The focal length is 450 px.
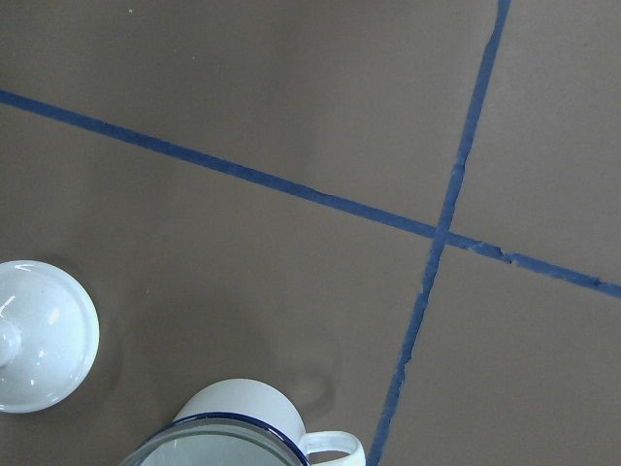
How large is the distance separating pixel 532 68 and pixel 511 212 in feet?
0.380

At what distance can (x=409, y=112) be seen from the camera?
34.8 centimetres

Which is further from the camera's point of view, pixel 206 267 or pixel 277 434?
pixel 206 267

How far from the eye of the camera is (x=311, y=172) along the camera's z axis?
343mm

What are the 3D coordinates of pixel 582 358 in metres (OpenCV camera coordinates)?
(0.206, 0.094, 0.341)

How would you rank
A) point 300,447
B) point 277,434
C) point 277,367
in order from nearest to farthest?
point 277,434 → point 300,447 → point 277,367

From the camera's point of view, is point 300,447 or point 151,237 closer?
point 300,447

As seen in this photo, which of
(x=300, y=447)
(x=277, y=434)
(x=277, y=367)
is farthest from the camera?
(x=277, y=367)

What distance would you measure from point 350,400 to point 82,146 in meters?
0.276

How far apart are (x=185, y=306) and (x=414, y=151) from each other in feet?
0.684

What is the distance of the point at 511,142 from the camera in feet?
1.146

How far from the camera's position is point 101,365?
0.329 m

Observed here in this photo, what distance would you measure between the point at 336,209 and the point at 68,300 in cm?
20.5

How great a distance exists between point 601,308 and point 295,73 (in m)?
0.296

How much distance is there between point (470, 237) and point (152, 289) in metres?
0.241

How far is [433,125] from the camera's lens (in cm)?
34.8

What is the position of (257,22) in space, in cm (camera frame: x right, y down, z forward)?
(-4.1, -16.5, 35.0)

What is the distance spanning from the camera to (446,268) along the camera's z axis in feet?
1.120

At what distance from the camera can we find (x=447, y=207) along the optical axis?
1.128 feet

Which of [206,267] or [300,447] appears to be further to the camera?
[206,267]

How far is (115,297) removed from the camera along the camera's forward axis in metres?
0.332

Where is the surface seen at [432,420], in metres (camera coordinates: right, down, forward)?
(0.090, 0.138, 0.335)

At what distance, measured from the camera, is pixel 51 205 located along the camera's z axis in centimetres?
33.5
